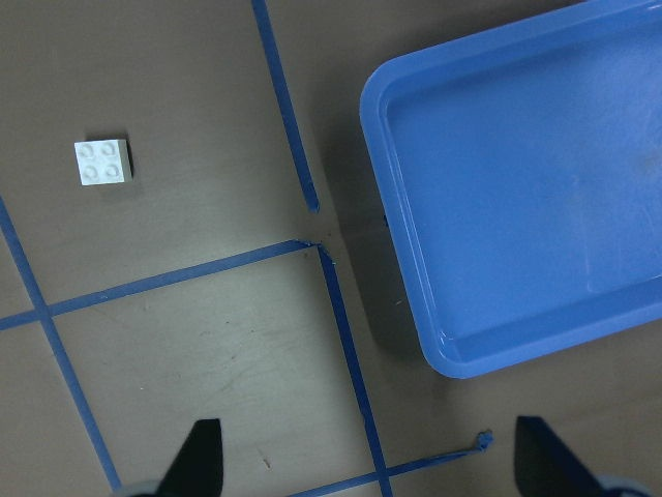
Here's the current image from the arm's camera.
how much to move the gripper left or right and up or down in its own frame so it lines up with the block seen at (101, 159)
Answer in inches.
left by 7.5 inches / up by 4.1 inches
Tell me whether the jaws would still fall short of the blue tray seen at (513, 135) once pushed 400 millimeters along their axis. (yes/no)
no
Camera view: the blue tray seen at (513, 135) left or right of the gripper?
right
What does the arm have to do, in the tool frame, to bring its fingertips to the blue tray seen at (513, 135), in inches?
right by 5.4 inches / up by 5.0 inches / forward by 9.8 inches
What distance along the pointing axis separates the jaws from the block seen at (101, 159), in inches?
8.7 inches
